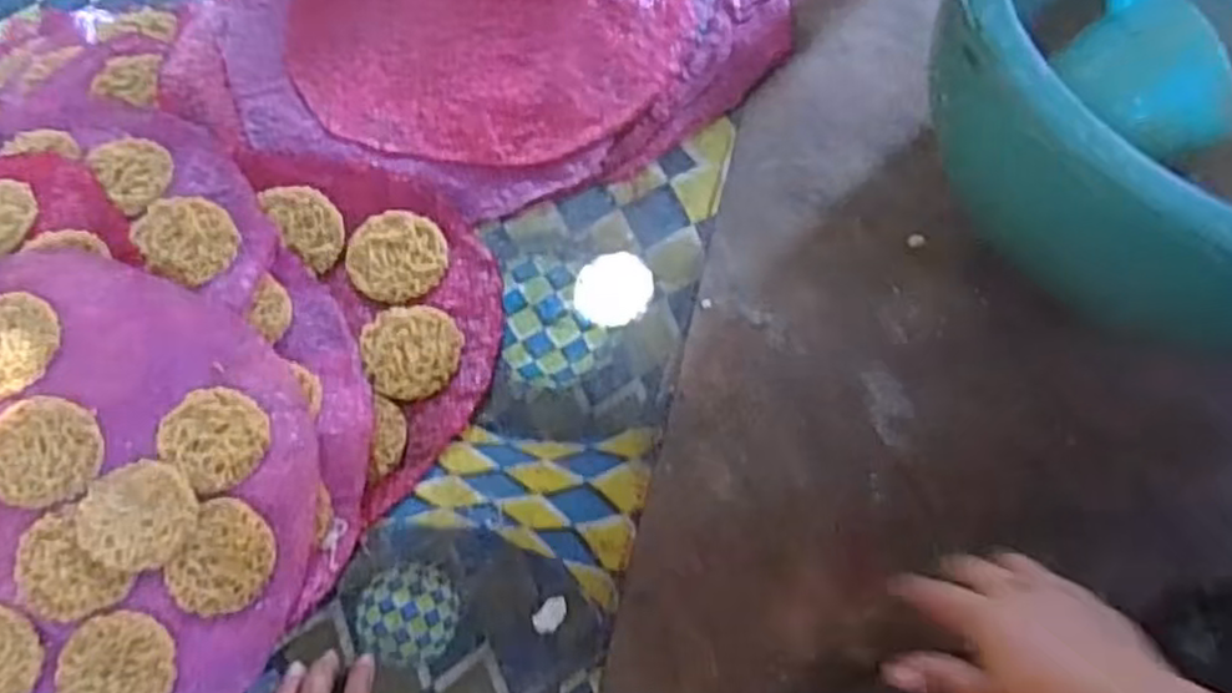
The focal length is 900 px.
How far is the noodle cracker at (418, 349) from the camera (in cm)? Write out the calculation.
Endpoints: (360, 345), (464, 345)
True size ≈ 7.9 cm
Size in the image = 464 - 360 = 104 px
Distance from the camera = focal length × true size / size in the image = 900 × 7.9 / 104 = 68.4 cm
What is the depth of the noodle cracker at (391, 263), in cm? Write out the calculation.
Endpoints: (344, 258), (450, 258)
True size ≈ 8.3 cm
Size in the image = 450 - 344 = 106 px
Distance from the camera = focal length × true size / size in the image = 900 × 8.3 / 106 = 70.5 cm
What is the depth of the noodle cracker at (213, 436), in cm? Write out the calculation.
Endpoints: (251, 398), (179, 475)
True size ≈ 7.4 cm
Size in the image = √((251 - 179)² + (475 - 398)²) = 105 px
Distance from the camera = focal length × true size / size in the image = 900 × 7.4 / 105 = 63.4 cm
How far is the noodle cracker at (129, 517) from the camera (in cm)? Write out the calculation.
Endpoints: (73, 516), (197, 516)
True size ≈ 8.4 cm
Size in the image = 197 - 73 = 124 px
Distance from the camera = focal length × true size / size in the image = 900 × 8.4 / 124 = 61.0 cm
